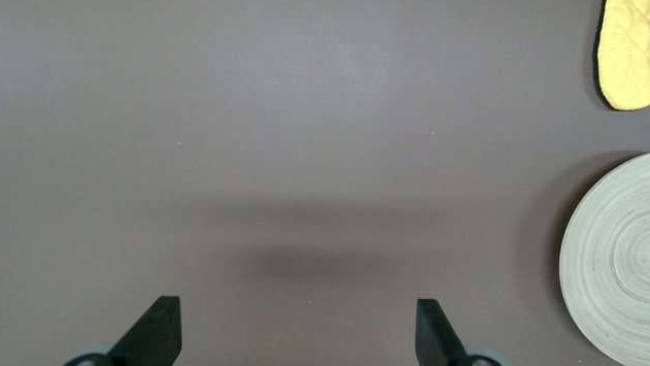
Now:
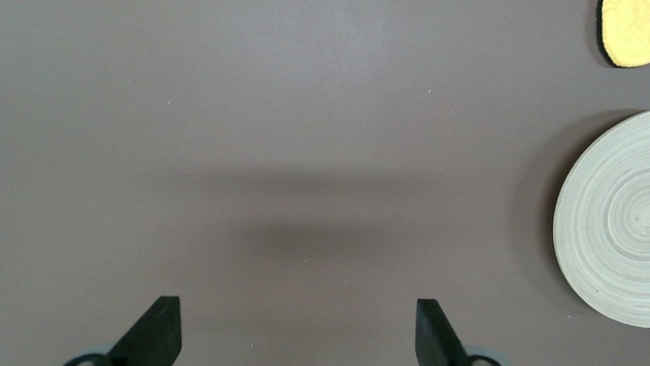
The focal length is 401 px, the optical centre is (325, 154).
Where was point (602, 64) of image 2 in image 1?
[600, 107]
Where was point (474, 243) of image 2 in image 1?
[480, 284]
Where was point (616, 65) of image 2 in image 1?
[614, 108]
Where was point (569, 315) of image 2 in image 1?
[579, 360]
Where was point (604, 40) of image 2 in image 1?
[601, 85]
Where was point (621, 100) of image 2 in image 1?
[621, 142]
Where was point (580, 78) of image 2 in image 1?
[580, 121]
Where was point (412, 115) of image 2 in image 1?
[416, 157]
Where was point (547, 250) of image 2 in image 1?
[554, 292]
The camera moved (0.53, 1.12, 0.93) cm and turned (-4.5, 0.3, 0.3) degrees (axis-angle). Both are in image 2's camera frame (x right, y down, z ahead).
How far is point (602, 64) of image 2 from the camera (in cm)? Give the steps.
Match in image 1: (600, 107)
Lens distortion: small
Corrected for the turn = (600, 107) rotated by (4.5, -0.3, -0.3) degrees = (600, 73)
Disparity in y = 73 − 64 = 9 px, too small to triangulate
Depth ≈ 51.5 cm
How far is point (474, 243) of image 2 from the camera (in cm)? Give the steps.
Match in image 1: (480, 284)
Lens distortion: small
Corrected for the turn = (480, 284) rotated by (4.5, -0.3, -0.3) degrees = (475, 249)
Disparity in y = 249 − 243 = 6 px, too small to triangulate
Depth ≈ 54.7 cm
